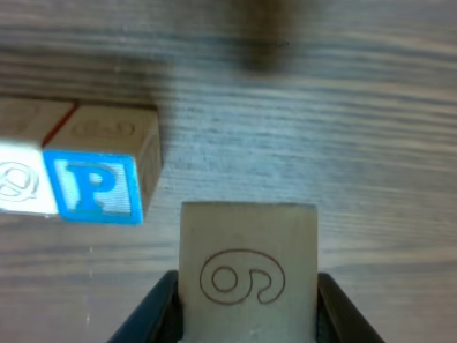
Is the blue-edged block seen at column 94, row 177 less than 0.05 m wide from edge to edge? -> Yes.
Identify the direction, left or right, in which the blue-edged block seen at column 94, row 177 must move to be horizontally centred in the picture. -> Right.
